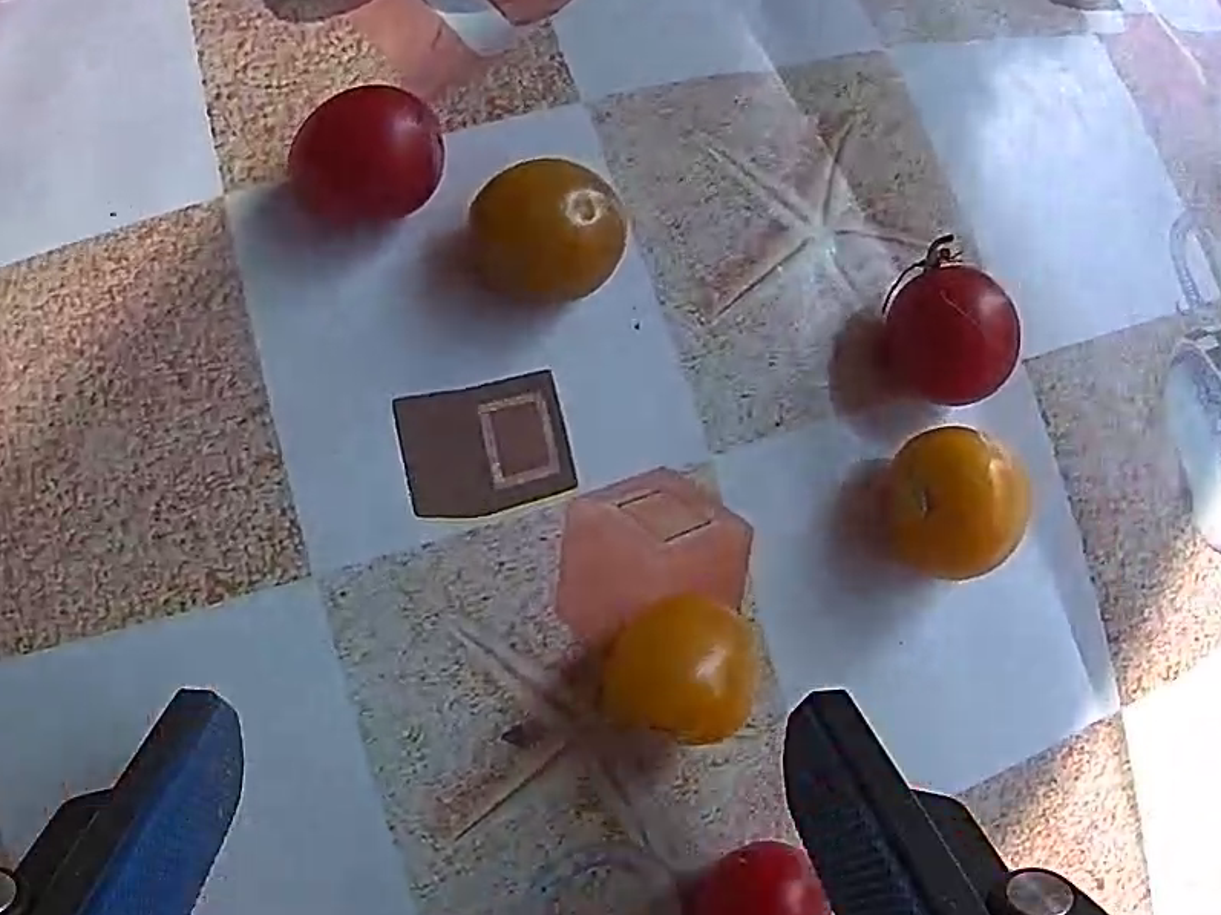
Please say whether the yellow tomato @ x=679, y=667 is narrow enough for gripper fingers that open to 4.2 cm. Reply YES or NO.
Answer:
YES.
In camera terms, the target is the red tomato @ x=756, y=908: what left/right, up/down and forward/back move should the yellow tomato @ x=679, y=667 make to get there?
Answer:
Right: 1.2 cm / down: 3.5 cm / back: 0.5 cm.
